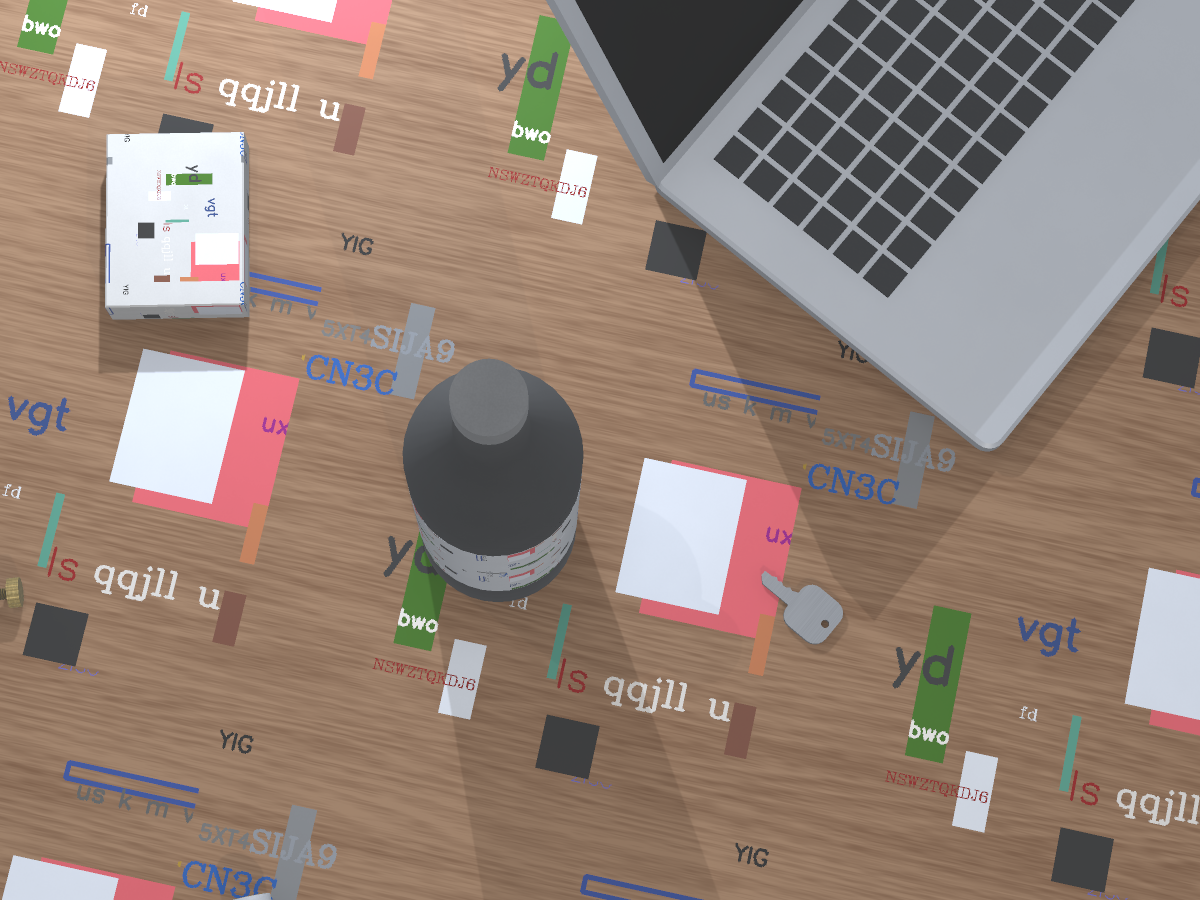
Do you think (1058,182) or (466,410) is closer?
(466,410)

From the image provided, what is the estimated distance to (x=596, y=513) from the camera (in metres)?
1.304

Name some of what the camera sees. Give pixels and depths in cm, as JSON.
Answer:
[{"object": "key", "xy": [806, 609], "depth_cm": 129.5}, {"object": "box", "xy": [177, 225], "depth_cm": 129.9}]

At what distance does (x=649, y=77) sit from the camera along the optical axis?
127.2 cm

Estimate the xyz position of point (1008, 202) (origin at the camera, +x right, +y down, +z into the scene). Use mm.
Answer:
(203, -123, 1327)

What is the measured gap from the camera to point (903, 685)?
4.240ft

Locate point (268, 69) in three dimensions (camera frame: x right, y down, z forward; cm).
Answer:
(-16.7, -19.2, 134.3)

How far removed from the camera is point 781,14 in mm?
1327

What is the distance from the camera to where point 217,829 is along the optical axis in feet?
4.170

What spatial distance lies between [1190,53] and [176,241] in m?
0.516

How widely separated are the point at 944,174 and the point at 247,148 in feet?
1.139

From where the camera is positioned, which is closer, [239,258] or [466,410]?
[466,410]

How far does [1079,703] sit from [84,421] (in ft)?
1.655

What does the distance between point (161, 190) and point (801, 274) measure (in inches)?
12.47

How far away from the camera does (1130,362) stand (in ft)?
4.348

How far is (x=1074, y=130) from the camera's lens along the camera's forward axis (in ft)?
4.379

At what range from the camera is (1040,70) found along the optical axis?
133.9cm
